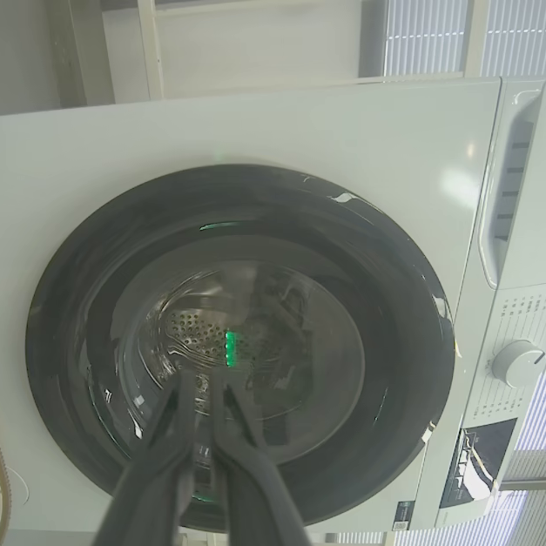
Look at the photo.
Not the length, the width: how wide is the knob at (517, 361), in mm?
The knob at (517, 361) has a width of 49mm.

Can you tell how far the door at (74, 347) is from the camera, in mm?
The camera sees the door at (74, 347) at a depth of 466mm.

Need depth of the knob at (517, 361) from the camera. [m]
From the lens, the knob at (517, 361) is about 0.454m away.

